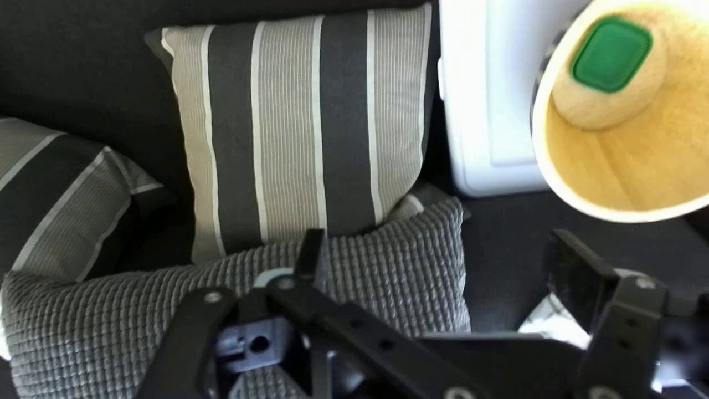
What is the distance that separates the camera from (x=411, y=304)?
500mm

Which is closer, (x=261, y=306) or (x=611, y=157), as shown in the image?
(x=261, y=306)

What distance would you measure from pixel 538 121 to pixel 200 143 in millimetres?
460

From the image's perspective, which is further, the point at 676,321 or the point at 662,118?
the point at 662,118

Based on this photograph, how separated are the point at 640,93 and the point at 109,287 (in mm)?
753

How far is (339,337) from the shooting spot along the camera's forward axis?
0.087 metres

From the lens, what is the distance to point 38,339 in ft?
1.515

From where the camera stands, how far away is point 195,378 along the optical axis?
0.080 metres

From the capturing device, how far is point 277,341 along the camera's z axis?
0.376ft

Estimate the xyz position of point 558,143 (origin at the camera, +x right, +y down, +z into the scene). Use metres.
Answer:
(0.273, -0.078, 0.551)

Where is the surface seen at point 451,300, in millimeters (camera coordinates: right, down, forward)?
(119, 124, 508)

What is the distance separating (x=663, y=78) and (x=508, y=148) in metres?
0.223

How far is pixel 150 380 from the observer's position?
80mm

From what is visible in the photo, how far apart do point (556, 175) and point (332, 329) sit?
0.478m

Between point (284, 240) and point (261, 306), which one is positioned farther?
point (284, 240)

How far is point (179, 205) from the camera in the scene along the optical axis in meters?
0.837

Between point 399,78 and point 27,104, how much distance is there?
2.355ft

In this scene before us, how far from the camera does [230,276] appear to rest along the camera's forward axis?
1.563 ft

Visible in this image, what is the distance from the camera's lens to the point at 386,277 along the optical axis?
0.506 m

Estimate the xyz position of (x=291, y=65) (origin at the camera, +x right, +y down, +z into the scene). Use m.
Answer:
(-0.094, -0.196, 0.586)

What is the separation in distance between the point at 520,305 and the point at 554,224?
15.6 cm
